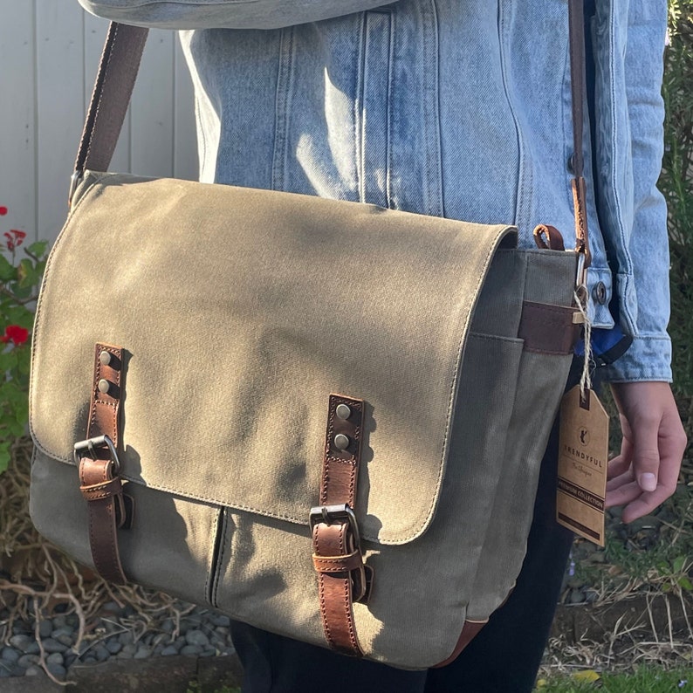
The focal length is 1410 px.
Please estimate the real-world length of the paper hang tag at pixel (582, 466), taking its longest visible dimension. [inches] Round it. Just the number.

4

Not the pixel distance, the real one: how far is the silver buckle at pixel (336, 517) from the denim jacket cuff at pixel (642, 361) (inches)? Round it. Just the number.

11

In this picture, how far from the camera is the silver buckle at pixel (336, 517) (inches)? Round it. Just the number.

38

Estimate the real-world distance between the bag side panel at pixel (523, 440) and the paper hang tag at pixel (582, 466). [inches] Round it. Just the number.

3

